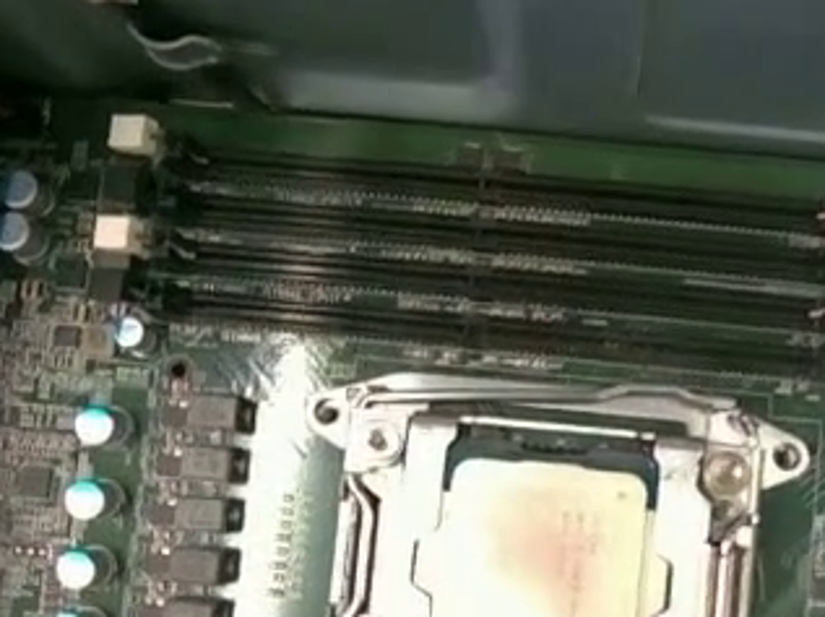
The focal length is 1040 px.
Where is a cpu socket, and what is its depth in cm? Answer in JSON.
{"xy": [540, 605], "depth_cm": 20.5}
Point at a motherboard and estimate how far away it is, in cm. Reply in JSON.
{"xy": [355, 482], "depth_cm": 21.0}
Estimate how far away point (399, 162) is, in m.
0.217
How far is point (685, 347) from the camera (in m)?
0.214
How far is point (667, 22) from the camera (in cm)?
17.3
